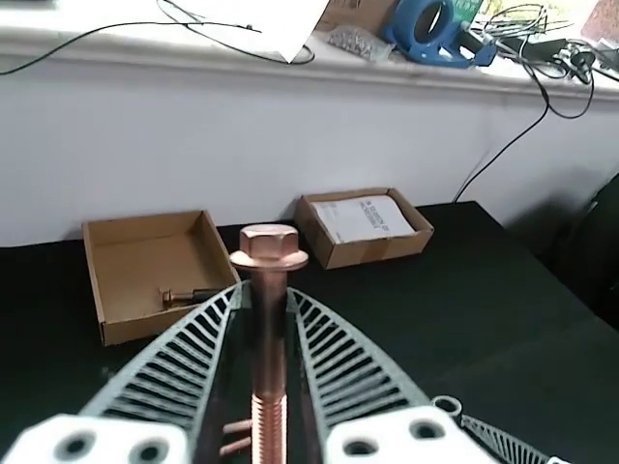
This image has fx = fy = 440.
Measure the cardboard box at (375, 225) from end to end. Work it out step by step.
Real size ≈ 22.9 cm
Edges: (303, 233), (427, 220)
Size in the image = √((427 − 303)² + (233 − 220)²) = 125 px
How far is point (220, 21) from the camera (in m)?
0.58
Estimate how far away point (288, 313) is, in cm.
12.2
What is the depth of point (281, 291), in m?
0.13
